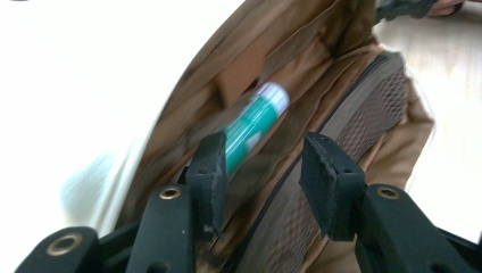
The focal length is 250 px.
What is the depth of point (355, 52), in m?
0.196
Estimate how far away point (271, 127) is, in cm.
17.3
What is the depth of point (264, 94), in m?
0.170
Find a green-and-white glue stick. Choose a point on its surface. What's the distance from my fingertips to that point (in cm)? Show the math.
Where the fingertips would meet: pixel (262, 153), depth ≈ 11.4 cm
Green-and-white glue stick: pixel (247, 130), depth ≈ 15.8 cm
Forward = object depth − fingertip depth = 15.8 − 11.4 = 4.4 cm
Right of the fingertips ≈ -0.6 cm
Down from the fingertips ≈ -1.2 cm
Total distance = √(forward² + right² + down²) = √(4.4² + (-0.6)² + (-1.2)²) = 4.6 cm
